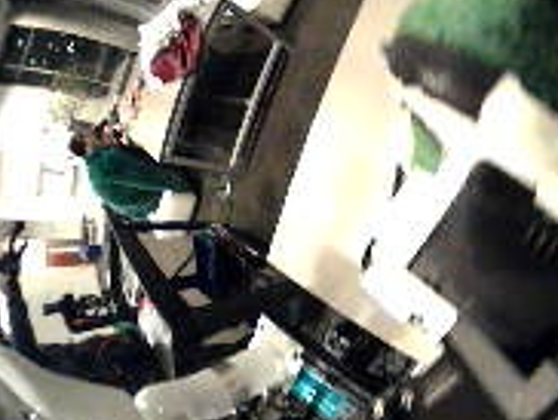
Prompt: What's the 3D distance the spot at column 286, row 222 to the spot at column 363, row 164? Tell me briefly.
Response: Approximately 0.23 meters.

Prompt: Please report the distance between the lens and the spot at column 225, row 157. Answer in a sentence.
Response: Its depth is about 1.82 meters.

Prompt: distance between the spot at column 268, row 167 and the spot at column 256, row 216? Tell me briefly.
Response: Around 0.35 meters, point to point.

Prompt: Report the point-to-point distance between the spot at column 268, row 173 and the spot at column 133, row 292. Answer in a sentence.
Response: It comes to 1.07 meters.

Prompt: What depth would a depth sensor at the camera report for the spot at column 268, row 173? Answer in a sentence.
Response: Its depth is about 1.55 meters.

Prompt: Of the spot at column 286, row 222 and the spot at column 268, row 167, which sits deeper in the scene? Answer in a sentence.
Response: My answer is the spot at column 268, row 167.

